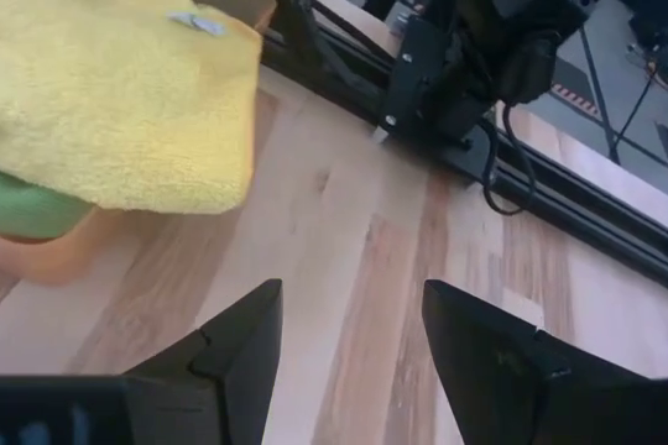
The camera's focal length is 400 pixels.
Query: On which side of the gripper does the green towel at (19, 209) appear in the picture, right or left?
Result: Left.
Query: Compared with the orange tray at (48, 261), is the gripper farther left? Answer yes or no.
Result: No.
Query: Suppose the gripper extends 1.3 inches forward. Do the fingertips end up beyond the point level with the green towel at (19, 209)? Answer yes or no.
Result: No.
